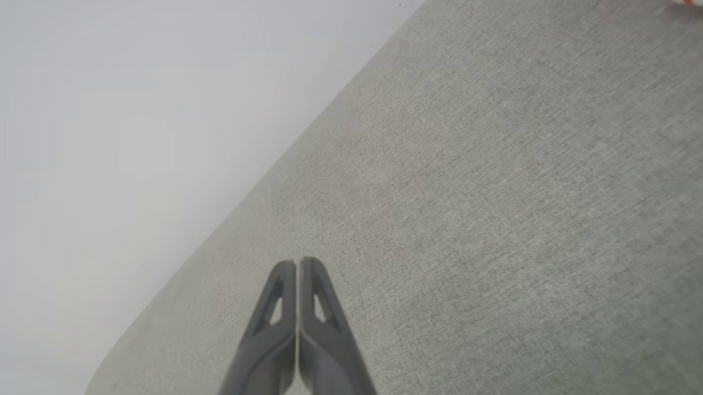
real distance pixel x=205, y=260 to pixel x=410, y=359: 12 inches
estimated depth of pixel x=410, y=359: 7 inches
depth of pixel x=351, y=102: 14 inches
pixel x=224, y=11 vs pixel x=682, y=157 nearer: Pixel x=682, y=157
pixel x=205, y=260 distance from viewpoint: 16 inches
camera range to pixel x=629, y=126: 6 inches
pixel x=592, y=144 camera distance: 7 inches
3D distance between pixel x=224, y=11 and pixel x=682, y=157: 18 inches
